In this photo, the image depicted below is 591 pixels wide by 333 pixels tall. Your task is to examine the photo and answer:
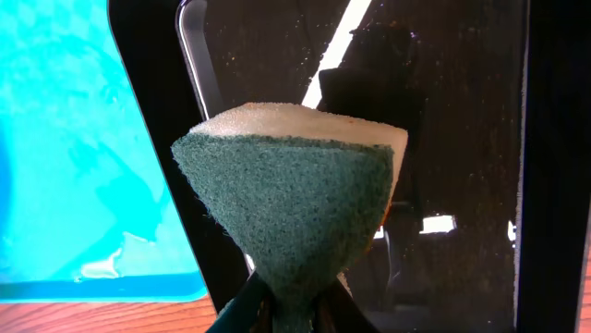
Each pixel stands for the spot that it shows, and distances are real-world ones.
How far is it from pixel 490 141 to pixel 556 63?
0.04 m

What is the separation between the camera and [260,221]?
0.230 feet

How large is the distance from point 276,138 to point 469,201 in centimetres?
13.9

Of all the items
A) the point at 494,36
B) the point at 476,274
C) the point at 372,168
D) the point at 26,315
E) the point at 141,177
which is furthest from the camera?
the point at 26,315

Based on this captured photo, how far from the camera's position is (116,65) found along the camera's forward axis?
0.625ft

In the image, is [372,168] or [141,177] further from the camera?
[141,177]

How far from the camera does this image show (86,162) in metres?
0.23

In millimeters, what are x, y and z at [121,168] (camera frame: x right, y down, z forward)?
(-127, 3, 221)

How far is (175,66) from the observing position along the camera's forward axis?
0.558 feet

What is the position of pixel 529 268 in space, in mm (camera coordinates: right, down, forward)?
(128, 56, 160)

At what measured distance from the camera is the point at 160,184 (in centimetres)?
21.7

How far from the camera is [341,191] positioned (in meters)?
0.07

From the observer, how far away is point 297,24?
153mm

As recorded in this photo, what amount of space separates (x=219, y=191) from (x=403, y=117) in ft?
0.38

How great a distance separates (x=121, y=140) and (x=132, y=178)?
0.03 meters

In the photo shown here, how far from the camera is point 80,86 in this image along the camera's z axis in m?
0.20

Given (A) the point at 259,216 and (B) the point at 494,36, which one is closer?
(A) the point at 259,216

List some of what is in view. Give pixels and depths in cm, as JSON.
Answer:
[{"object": "sponge", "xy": [291, 193], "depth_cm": 6.8}]
